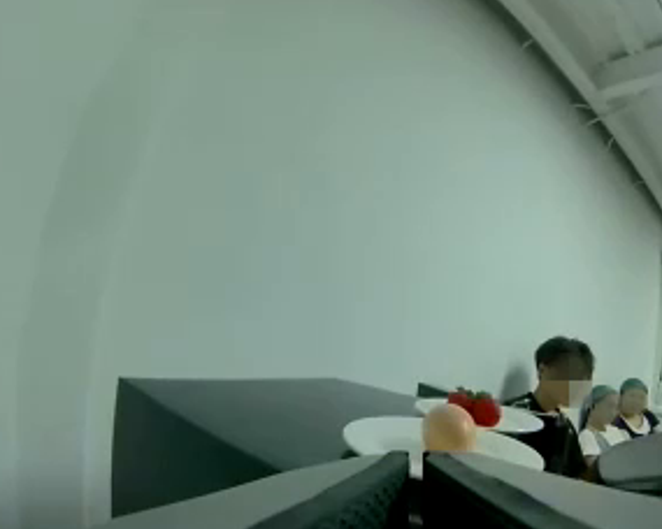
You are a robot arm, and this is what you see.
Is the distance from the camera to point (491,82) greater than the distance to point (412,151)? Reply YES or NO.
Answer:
YES
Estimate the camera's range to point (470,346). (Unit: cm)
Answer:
Roughly 118.1 centimetres from the viewpoint.
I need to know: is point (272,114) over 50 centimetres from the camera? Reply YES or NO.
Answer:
YES
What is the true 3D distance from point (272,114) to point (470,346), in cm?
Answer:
Just about 99.5 centimetres.
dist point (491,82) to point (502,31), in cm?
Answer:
Around 37.5 centimetres.
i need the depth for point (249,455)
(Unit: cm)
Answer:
The depth is 21.2 centimetres.
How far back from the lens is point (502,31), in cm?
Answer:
Somewhere near 138.8 centimetres.
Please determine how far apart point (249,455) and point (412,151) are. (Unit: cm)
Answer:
Around 106.1 centimetres.
